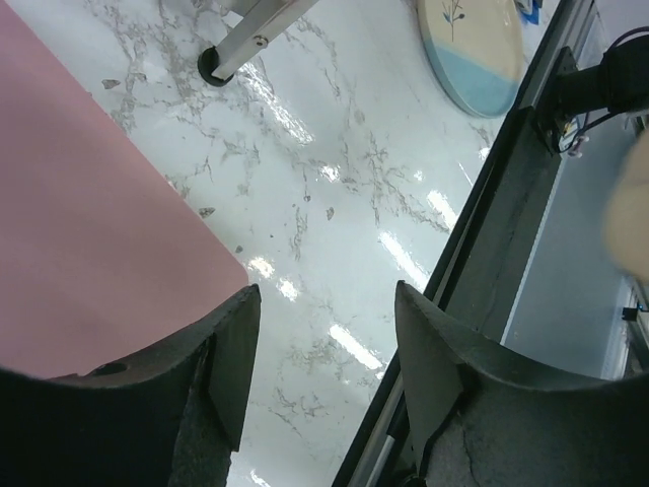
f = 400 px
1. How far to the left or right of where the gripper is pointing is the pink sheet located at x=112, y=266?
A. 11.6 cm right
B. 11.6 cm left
B
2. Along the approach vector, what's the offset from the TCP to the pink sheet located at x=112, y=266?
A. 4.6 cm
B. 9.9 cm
A
